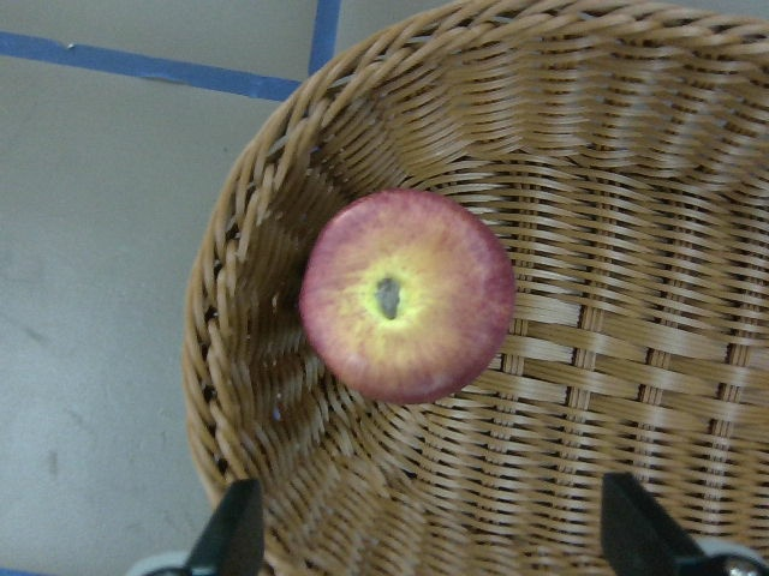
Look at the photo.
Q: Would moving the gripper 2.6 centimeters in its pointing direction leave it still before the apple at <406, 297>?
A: No.
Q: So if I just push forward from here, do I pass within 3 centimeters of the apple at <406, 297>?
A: No.
